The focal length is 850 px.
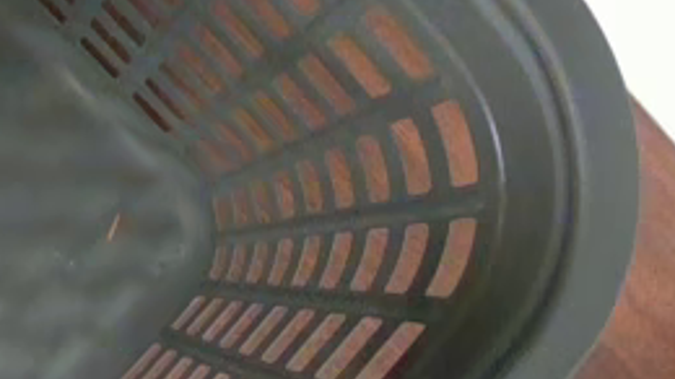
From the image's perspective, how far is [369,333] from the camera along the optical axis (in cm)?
26.3

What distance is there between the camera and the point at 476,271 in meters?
0.23

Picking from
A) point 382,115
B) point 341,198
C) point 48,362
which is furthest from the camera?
point 48,362

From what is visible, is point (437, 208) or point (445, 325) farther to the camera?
point (437, 208)

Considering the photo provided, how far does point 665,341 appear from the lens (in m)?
0.59

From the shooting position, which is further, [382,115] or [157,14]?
[157,14]

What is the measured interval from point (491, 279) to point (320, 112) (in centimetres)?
10.6

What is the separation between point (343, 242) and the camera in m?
0.32

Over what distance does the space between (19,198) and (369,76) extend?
0.21 metres

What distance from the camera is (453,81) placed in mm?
240

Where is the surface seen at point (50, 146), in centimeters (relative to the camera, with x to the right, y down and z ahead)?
(-14.3, -2.1, 41.2)

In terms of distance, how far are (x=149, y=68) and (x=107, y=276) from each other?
0.356 ft

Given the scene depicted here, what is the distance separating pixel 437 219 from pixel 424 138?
0.083 feet

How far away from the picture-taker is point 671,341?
58.8 cm

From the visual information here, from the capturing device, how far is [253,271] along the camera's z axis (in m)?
0.38

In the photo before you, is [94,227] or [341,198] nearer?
[341,198]

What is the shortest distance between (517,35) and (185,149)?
23.5 centimetres

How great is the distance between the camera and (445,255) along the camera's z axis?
253 millimetres

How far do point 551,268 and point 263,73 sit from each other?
5.71 inches

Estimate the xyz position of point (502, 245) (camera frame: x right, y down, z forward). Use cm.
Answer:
(4.4, 1.5, 23.2)

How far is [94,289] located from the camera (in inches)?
16.24

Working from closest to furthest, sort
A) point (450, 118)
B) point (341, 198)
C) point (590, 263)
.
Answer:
1. point (590, 263)
2. point (450, 118)
3. point (341, 198)

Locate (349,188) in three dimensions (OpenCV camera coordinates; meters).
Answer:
(0.004, 0.000, 0.315)
